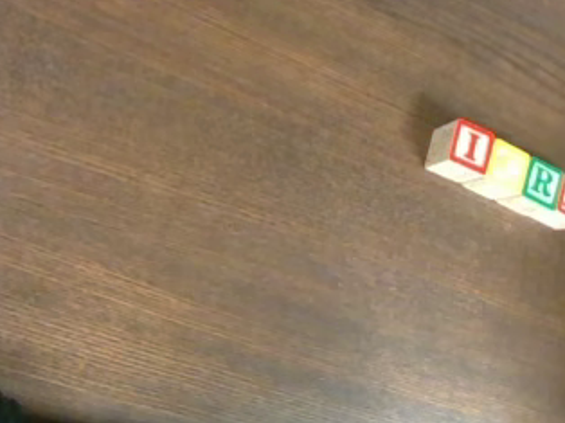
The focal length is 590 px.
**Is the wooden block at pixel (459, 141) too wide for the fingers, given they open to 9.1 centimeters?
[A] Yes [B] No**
[B] No

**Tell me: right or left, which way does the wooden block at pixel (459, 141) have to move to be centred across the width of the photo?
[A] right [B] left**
[B] left

